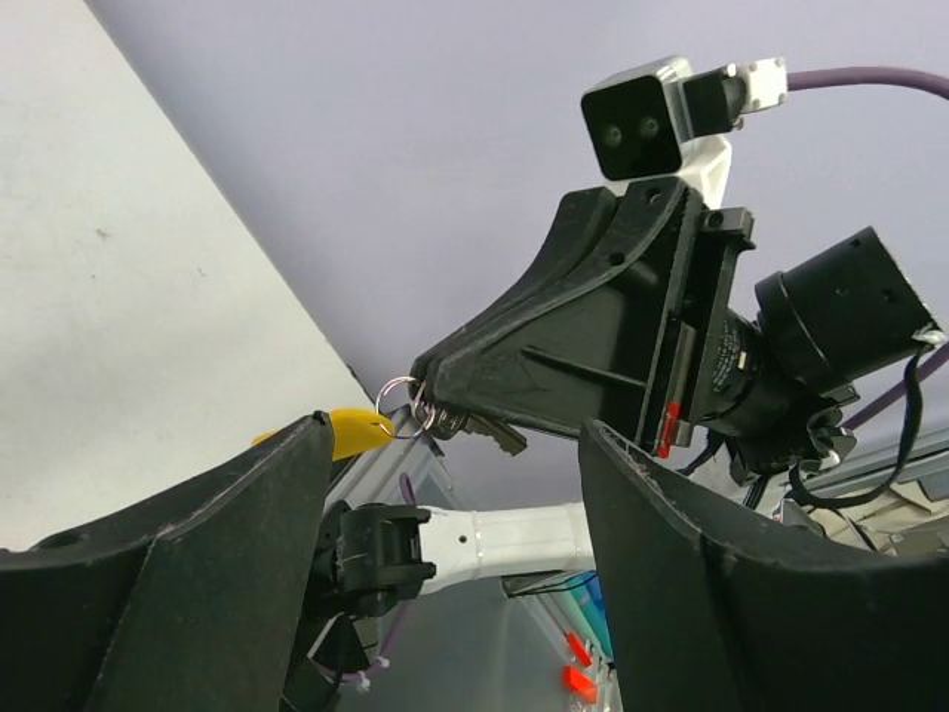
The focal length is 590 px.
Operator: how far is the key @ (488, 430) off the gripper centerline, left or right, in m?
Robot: right 0.010 m
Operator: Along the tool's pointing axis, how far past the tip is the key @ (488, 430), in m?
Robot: ~0.018 m
